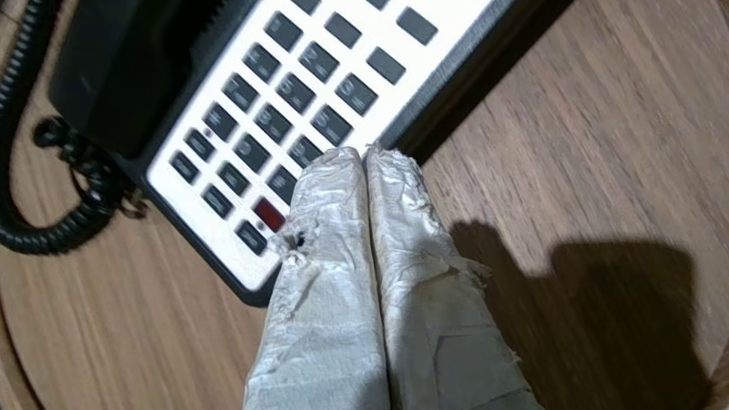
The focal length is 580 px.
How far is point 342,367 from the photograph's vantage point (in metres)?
0.08

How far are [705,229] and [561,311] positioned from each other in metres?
0.06

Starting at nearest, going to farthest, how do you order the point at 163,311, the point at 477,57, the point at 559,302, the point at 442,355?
the point at 442,355 → the point at 477,57 → the point at 559,302 → the point at 163,311

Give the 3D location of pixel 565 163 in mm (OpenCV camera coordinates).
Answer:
(79, -16, 239)

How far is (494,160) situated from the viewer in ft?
0.81

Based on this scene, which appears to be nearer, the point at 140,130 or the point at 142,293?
the point at 140,130

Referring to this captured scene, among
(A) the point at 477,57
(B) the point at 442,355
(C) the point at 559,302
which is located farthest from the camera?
(C) the point at 559,302

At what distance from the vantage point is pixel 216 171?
0.791 ft

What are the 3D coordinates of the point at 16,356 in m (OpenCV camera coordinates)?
(-0.197, 0.086, 0.311)

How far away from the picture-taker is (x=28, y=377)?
307 millimetres

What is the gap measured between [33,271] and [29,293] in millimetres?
13

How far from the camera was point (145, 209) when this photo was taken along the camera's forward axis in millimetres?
288

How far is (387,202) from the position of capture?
102mm

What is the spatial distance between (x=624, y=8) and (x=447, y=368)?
206 mm

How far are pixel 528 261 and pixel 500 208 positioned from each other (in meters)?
0.02

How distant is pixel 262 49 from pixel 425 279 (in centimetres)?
16.5

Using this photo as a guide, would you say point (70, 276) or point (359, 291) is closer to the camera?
point (359, 291)

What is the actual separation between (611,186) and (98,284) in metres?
0.25

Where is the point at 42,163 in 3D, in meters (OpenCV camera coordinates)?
(-0.179, -0.023, 0.308)

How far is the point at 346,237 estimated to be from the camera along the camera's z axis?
9.4 centimetres

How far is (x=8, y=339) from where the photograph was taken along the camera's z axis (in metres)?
0.31

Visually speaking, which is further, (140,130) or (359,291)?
(140,130)

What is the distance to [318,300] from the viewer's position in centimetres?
8.5
